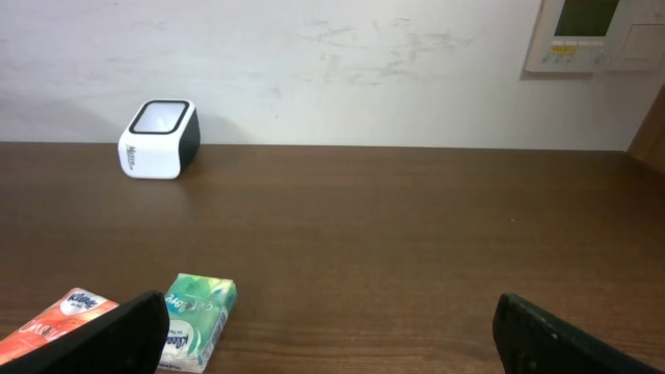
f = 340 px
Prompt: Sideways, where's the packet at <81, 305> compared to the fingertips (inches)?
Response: 7.9 in left

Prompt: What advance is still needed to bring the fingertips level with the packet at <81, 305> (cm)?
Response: 13.0 cm

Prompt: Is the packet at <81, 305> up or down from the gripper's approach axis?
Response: down

